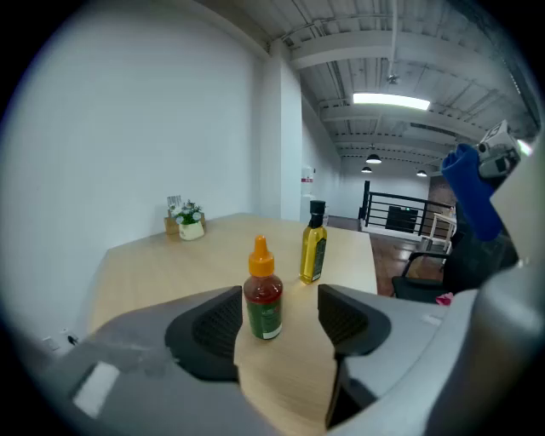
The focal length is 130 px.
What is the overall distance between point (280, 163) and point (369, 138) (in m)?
4.075

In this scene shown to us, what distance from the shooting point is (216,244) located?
501mm

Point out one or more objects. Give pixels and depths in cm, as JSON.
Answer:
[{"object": "oil bottle", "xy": [312, 243], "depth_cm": 27.0}, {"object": "sauce bottle", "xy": [264, 291], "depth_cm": 14.4}]

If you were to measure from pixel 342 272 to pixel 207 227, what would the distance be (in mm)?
711

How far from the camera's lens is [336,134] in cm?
355.7

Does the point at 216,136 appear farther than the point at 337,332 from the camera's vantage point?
Yes

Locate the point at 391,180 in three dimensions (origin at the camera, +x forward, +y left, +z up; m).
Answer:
(3.710, -4.323, 1.454)

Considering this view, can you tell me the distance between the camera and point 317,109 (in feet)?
7.220

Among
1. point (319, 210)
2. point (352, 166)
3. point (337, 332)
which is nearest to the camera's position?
point (337, 332)

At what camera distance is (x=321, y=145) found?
282.7 centimetres

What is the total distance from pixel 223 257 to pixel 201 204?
570mm

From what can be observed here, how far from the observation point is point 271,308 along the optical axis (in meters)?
0.147

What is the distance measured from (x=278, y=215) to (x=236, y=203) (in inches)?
17.05

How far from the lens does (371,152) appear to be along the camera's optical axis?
3.844m

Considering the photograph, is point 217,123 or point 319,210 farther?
point 217,123

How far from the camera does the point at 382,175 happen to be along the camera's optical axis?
3.853 meters

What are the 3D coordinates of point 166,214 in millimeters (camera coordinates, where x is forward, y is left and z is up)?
(618, 630, 34)

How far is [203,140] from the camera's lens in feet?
2.375
